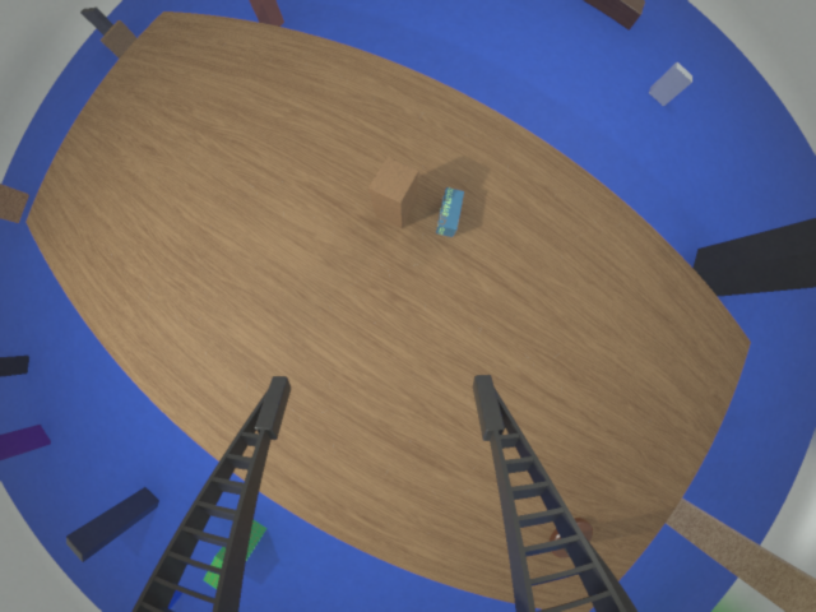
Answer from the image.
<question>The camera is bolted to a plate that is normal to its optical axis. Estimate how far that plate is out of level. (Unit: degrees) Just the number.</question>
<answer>2</answer>
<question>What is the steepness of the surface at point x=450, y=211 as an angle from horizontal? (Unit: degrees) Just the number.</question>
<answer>0</answer>
